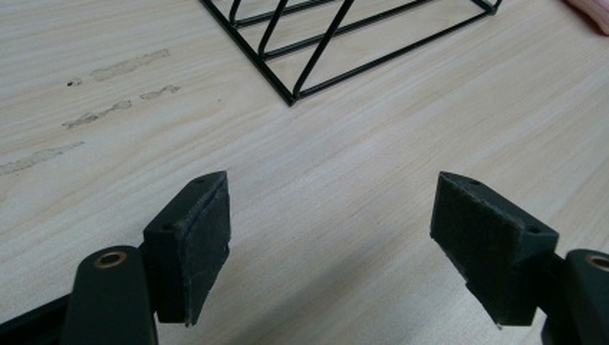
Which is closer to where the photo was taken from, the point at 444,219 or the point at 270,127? The point at 444,219
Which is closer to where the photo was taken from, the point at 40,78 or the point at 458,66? The point at 40,78
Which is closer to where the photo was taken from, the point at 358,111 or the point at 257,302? The point at 257,302
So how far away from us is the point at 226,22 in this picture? Roughly 7.2in
